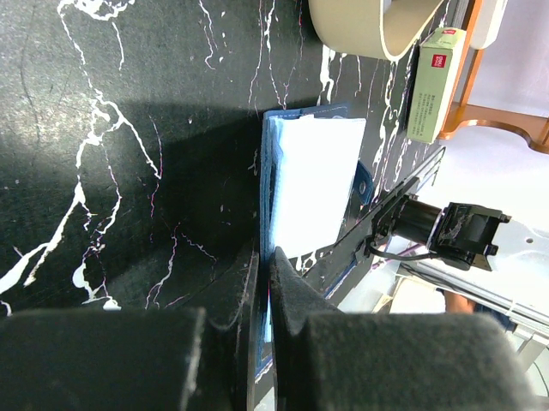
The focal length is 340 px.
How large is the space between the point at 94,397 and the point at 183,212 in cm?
12.9

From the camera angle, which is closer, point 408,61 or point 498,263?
point 408,61

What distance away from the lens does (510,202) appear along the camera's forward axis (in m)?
0.69

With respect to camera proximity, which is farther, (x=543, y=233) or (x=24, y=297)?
(x=543, y=233)

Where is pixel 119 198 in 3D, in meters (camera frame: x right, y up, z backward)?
(-0.055, 0.004, -0.124)

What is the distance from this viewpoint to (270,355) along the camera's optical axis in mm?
306

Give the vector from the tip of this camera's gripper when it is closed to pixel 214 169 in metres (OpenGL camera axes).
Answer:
(-0.024, 0.037, -0.012)

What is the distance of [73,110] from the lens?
0.10 meters

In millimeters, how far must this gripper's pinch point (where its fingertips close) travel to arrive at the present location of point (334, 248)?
222

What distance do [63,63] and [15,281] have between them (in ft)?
0.22

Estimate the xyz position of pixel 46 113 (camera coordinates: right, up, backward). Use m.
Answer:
(-0.063, 0.027, -0.095)

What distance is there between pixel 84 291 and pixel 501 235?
465 mm

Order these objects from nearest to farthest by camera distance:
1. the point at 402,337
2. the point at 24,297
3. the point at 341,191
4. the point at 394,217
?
the point at 402,337, the point at 24,297, the point at 341,191, the point at 394,217

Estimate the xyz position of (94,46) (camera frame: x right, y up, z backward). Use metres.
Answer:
(-0.052, 0.048, -0.099)

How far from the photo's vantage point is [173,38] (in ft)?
0.39

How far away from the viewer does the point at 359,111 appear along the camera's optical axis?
282 mm

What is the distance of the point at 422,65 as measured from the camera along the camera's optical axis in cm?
35.6

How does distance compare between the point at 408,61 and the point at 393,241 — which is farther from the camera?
the point at 393,241

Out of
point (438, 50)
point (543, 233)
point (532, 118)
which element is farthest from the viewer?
point (532, 118)

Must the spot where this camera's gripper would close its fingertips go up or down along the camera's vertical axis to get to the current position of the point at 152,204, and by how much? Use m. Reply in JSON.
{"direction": "up", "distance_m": 0.020}

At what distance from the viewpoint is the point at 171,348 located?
3.2 cm

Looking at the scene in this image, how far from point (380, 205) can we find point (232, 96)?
1.147ft

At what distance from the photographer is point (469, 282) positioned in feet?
2.52

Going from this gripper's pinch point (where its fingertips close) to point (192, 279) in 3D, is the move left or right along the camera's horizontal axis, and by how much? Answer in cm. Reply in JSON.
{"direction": "left", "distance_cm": 3.8}

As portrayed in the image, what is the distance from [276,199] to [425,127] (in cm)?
32.5

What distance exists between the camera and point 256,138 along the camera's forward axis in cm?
17.9

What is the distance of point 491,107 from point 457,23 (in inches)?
10.04
